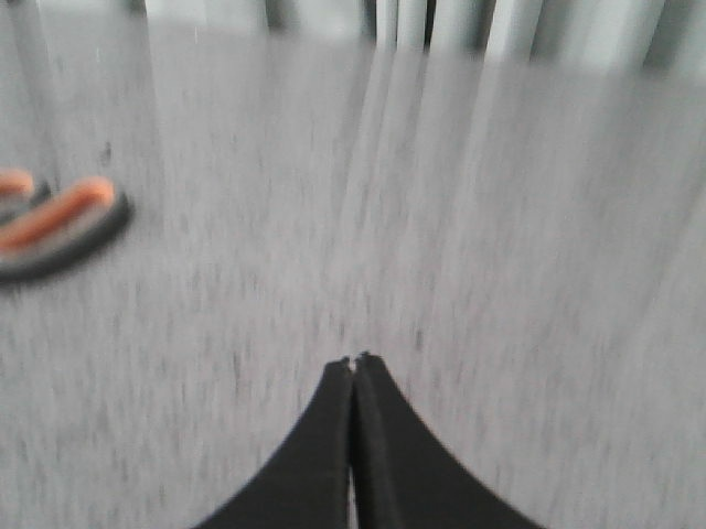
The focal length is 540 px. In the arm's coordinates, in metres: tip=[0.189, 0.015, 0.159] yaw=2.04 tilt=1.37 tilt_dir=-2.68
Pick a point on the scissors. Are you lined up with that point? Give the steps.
Scissors: at (50, 231)
Where the gripper would land, going straight down: below the image
Error right in the image ~ -0.137 m
Error up in the image ~ 0.136 m
Image right, in the arm's axes = (cos(yaw), sin(yaw)) = (cos(2.04), sin(2.04)) = (-0.452, 0.892)
Image up, in the arm's axes = (-sin(yaw), cos(yaw)) = (-0.892, -0.452)
Move = error right * image right + error up * image up = -0.137 * (-0.452, 0.892) + 0.136 * (-0.892, -0.452) = (-0.059, -0.184) m
New position = tip + move = (0.189, 0.015) + (-0.059, -0.184) = (0.130, -0.169) m
Distance to move = sqrt((-0.059)**2 + (-0.184)**2) = 0.193 m
Lined up (within 0.02 m)? 0.193 >= 0.02, so no
